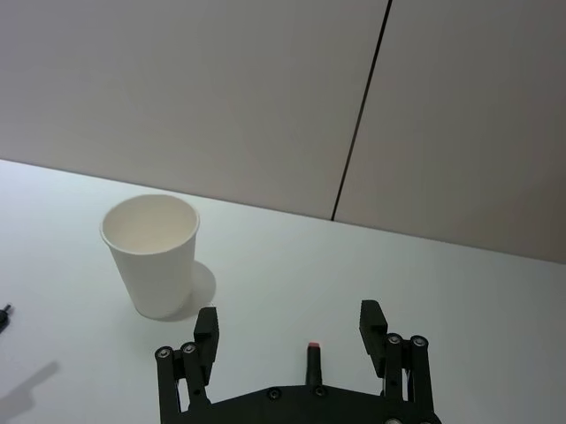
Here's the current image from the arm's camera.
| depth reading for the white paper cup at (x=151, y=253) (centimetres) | 29.8 |
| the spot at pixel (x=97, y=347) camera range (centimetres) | 34.9 |
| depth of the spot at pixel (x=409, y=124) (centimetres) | 43.3 |
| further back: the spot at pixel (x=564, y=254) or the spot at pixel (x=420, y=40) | spot at pixel (x=564, y=254) |
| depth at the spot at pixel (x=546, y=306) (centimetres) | 47.0 |
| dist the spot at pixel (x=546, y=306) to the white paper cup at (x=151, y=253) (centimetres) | 51.2 |
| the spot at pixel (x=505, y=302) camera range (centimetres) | 46.6 |
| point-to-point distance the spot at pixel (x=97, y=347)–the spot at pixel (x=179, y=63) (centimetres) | 33.7 |
